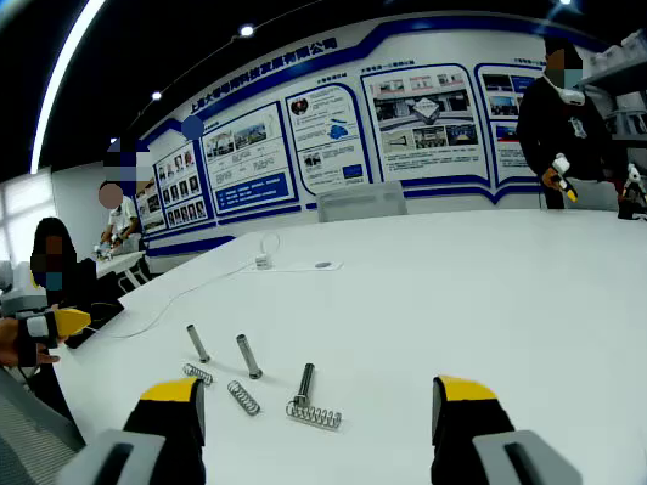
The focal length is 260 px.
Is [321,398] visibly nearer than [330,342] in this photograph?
Yes

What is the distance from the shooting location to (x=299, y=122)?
7.454ft

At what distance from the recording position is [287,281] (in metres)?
0.562

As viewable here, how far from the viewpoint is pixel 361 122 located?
2.073 metres

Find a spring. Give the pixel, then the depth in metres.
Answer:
[313,416], 0.199 metres

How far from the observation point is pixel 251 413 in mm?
206

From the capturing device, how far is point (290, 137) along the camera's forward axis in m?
2.358

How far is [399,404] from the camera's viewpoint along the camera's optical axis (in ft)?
0.639

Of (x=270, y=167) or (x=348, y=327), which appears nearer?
(x=348, y=327)

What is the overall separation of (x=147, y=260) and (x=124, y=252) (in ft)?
7.229

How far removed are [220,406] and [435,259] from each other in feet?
1.617

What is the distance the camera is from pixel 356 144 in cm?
215.3

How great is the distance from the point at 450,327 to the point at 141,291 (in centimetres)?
88.8

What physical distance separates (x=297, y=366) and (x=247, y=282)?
0.367 metres

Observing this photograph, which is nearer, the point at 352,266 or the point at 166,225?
the point at 352,266

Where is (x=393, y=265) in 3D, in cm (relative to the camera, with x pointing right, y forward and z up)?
(15.2, 54.0, -4.9)

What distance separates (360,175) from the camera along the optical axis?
2237mm

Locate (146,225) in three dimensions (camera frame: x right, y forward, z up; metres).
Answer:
(-3.123, 3.751, 0.358)
